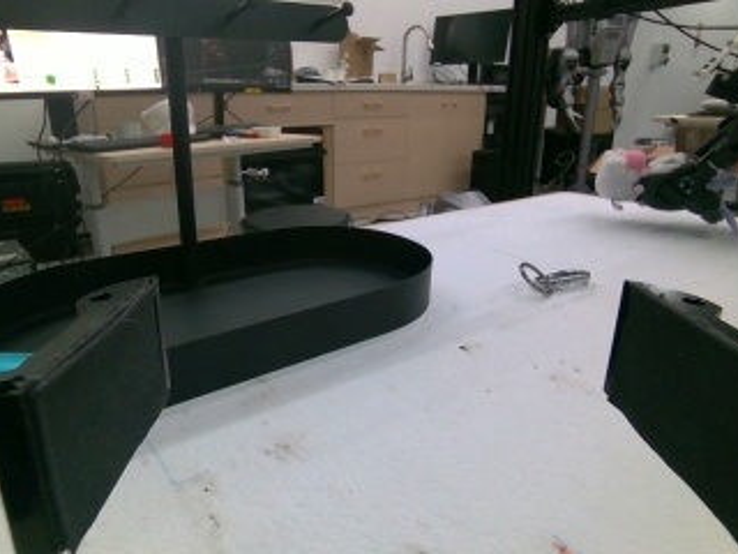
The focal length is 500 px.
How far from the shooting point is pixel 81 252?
2558 millimetres

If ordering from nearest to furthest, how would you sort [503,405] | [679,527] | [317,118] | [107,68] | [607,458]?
[679,527] → [607,458] → [503,405] → [107,68] → [317,118]

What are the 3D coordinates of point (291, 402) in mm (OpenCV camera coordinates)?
(-37, 59, 233)

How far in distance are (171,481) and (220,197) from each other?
77.47 inches

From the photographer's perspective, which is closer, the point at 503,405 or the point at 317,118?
the point at 503,405

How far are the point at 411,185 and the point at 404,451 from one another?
3307 mm

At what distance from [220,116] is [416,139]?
1.64m

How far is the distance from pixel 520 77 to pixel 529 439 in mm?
1542

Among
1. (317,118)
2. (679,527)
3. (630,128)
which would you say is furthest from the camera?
(630,128)

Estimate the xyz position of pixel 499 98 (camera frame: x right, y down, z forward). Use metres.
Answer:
(0.913, -1.262, 3.586)

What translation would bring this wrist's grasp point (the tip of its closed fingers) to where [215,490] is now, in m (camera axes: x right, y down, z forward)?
(-0.058, 0.071, 0.065)

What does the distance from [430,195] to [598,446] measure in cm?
340.8

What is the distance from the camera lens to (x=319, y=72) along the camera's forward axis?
295.4cm

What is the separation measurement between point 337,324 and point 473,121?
11.611 feet

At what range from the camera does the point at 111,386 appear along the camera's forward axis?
73 mm

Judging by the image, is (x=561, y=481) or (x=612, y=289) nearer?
(x=561, y=481)

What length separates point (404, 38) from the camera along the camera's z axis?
3367 millimetres

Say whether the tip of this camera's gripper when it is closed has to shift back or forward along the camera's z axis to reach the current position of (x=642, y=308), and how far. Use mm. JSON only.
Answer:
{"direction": "back", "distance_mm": 24}

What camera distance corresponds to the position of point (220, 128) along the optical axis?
1822mm

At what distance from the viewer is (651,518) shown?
0.17 m

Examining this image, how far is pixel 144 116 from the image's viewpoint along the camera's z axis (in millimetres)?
1712

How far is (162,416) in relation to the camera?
0.22m

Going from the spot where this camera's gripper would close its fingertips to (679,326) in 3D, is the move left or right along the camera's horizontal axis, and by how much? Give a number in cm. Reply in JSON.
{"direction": "right", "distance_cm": 4.6}

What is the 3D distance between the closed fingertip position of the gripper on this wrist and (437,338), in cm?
18.9

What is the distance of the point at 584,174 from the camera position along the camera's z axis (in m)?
3.46

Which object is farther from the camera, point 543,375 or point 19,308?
point 19,308

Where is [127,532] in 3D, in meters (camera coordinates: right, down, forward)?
(-0.080, 0.085, 0.160)
